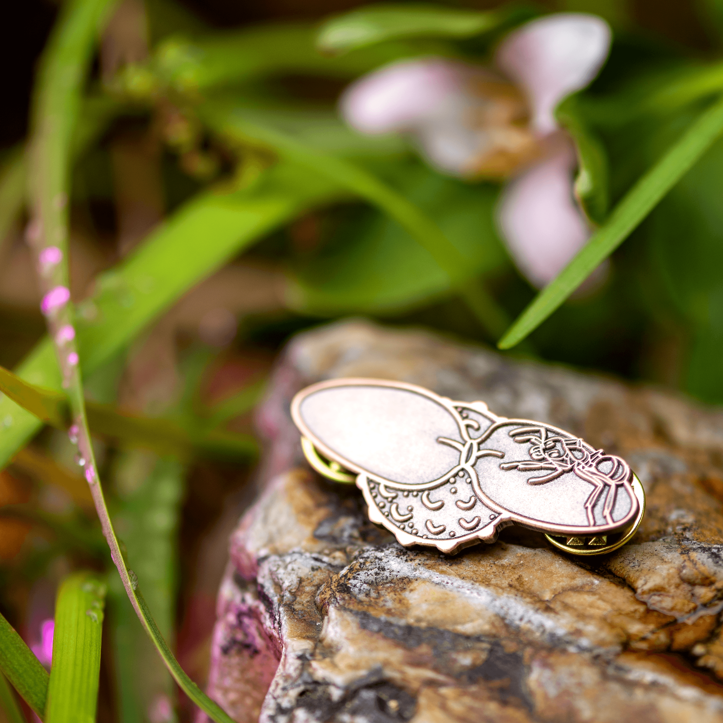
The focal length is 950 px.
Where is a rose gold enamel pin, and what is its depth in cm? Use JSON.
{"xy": [465, 468], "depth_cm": 9.9}
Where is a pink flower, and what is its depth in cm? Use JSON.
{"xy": [499, 128], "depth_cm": 14.1}
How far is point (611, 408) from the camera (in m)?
0.121
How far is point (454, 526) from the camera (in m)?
0.095
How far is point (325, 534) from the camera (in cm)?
10.2
